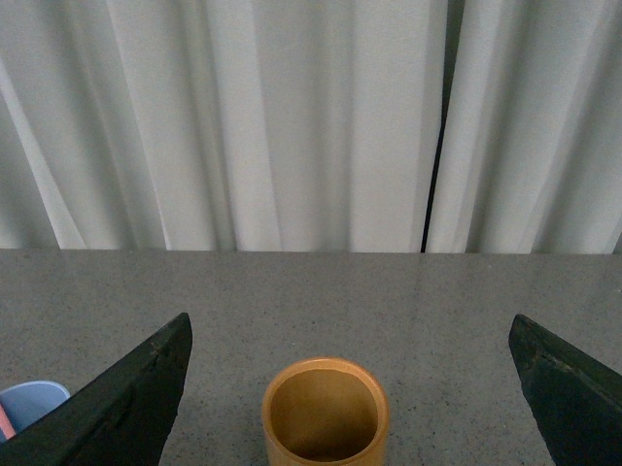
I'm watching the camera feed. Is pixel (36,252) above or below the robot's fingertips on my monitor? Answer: above
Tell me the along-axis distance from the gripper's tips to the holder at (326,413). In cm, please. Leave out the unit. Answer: 11.3
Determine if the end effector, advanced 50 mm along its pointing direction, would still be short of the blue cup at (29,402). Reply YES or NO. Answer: YES
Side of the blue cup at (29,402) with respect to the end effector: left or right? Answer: left
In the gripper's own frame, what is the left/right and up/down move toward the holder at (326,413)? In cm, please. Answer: right 0.3; down 19.6
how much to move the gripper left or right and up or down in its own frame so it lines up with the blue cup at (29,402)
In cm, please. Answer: left 22.8; down 19.0
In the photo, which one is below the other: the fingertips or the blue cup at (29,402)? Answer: the blue cup at (29,402)
